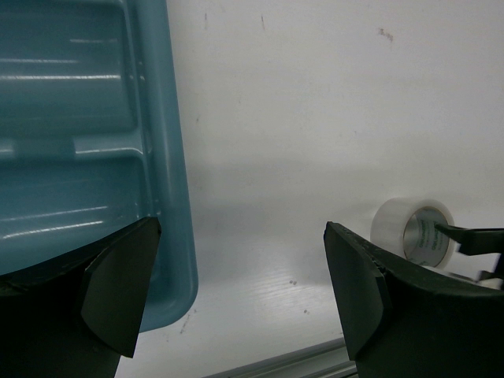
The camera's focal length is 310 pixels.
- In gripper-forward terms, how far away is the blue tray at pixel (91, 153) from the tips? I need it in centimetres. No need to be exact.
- 9 cm
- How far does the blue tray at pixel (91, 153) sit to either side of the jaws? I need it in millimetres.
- 117 mm to the left
